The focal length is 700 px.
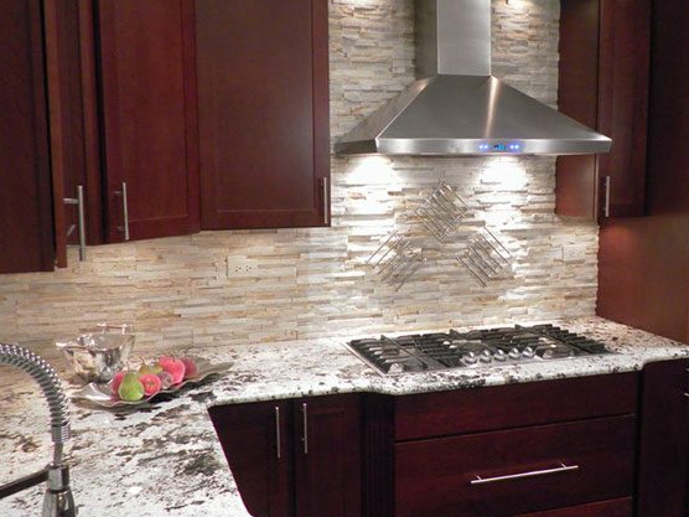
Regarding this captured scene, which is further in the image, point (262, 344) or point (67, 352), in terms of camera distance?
point (262, 344)

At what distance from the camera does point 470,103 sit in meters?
2.52

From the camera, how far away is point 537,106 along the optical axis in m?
2.59

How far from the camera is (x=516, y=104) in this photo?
2.56 meters

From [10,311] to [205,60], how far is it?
3.72 feet

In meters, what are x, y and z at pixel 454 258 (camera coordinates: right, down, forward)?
(0.47, 0.00, 2.99)

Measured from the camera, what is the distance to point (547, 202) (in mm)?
3074

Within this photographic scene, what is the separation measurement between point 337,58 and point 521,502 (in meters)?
1.79

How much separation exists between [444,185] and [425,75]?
46 centimetres

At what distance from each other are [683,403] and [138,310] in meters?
2.09

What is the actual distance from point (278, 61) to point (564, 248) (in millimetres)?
1538

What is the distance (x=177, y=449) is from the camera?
1758 millimetres

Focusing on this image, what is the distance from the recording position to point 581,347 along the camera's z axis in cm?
262

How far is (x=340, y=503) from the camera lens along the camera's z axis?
2337 millimetres

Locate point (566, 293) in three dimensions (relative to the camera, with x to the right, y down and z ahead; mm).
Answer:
(1014, 158, 3173)

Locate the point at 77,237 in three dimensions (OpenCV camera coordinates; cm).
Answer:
(-69, -6, 185)

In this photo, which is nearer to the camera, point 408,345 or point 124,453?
point 124,453

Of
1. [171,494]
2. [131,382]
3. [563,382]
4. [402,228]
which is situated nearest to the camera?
[171,494]

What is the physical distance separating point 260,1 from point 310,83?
32cm

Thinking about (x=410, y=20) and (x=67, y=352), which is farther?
(x=410, y=20)

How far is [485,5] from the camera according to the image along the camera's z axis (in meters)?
2.64

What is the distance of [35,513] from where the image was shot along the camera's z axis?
1.44m

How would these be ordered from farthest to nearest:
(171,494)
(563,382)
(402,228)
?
(402,228) > (563,382) > (171,494)
